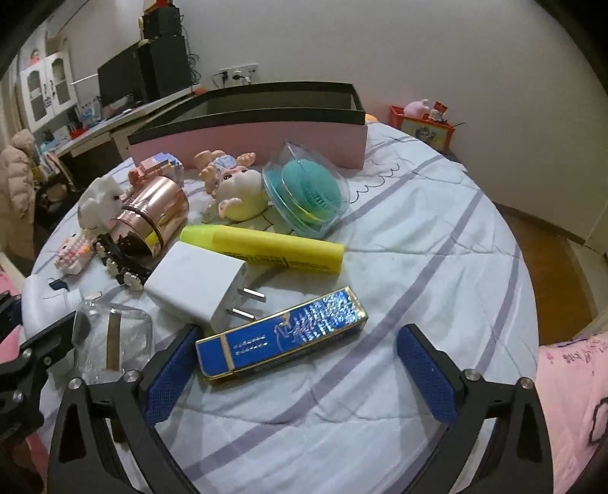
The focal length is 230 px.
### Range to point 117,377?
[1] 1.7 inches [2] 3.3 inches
2

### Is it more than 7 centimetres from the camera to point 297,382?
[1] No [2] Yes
2

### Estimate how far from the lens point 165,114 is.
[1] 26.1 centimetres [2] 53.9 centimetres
1

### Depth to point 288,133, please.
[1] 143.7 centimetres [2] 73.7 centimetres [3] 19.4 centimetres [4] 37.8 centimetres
3

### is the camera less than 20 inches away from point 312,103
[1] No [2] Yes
2

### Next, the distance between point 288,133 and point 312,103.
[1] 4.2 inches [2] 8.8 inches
2

